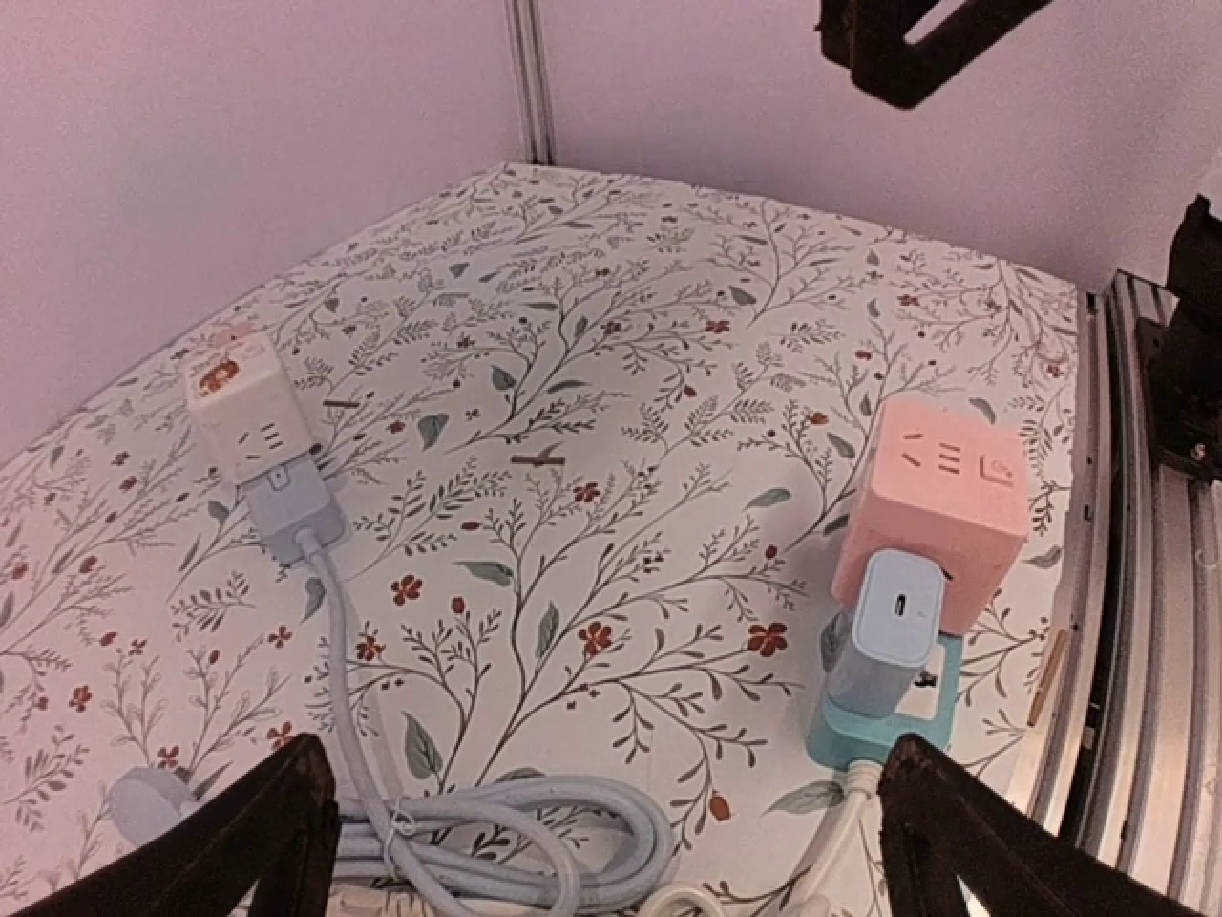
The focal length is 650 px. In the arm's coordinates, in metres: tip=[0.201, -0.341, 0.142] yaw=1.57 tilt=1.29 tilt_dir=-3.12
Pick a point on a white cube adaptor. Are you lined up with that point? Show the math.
White cube adaptor: at (243, 405)
Where the gripper would land if lowered vertically: (631, 907)
Gap right in the picture ~ -0.190 m
Gap up in the picture ~ 0.202 m
Picture right, in the arm's axes = (cos(yaw), sin(yaw)) = (cos(1.57), sin(1.57)) = (0.001, 1.000)
Picture up, in the arm's axes = (-sin(yaw), cos(yaw)) = (-1.000, 0.001)
Move = gap right * picture right + gap up * picture up = -0.190 * (0.001, 1.000) + 0.202 * (-1.000, 0.001) = (-0.202, -0.190) m
New position = tip + move = (0.201, -0.341) + (-0.202, -0.190) = (-0.001, -0.531) m
Distance to move = sqrt((-0.202)**2 + (-0.190)**2) = 0.277 m
Lined up (within 0.02 m)? 0.277 >= 0.02, so no
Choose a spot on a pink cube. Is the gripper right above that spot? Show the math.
Pink cube: at (944, 495)
Where the gripper would land if lowered vertically: (631, 907)
Gap right in the picture ~ 0.108 m
Gap up in the picture ~ 0.103 m
Picture right, in the arm's axes = (cos(yaw), sin(yaw)) = (cos(1.57), sin(1.57)) = (0.001, 1.000)
Picture up, in the arm's axes = (-sin(yaw), cos(yaw)) = (-1.000, 0.001)
Move = gap right * picture right + gap up * picture up = 0.108 * (0.001, 1.000) + 0.103 * (-1.000, 0.001) = (-0.103, 0.108) m
New position = tip + move = (0.201, -0.341) + (-0.103, 0.108) = (0.098, -0.233) m
Distance to move = sqrt((-0.103)**2 + 0.108**2) = 0.149 m
Lined up (within 0.02 m)? 0.149 >= 0.02, so no
